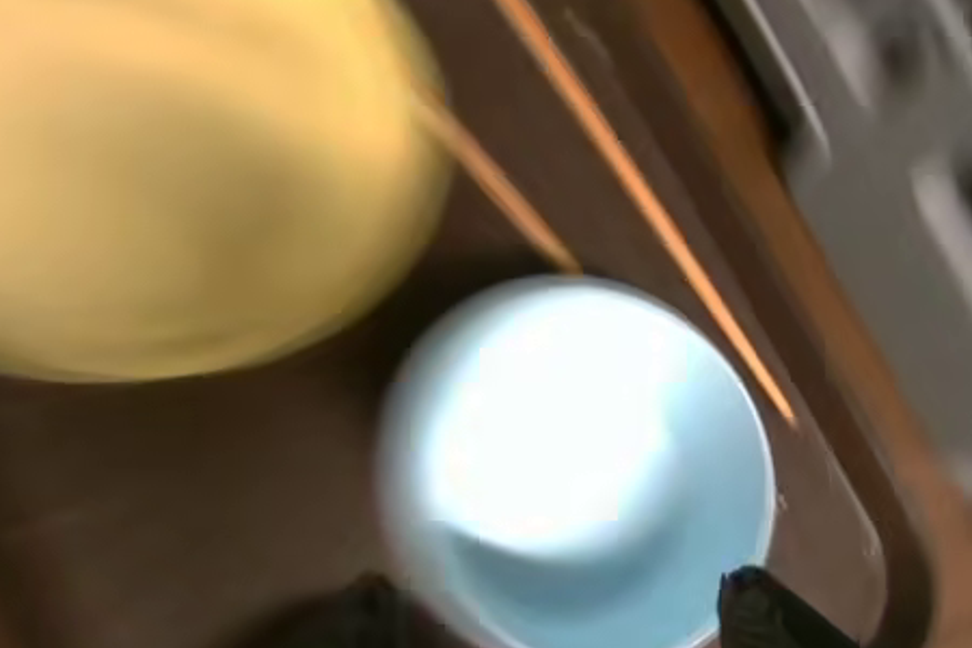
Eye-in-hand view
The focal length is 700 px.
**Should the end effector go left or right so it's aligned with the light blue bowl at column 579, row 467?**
right

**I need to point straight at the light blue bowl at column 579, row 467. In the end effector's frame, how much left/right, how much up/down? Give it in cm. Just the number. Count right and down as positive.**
1.0, 8.3

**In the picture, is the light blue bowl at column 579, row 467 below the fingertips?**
no

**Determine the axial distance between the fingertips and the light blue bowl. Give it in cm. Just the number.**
15.1

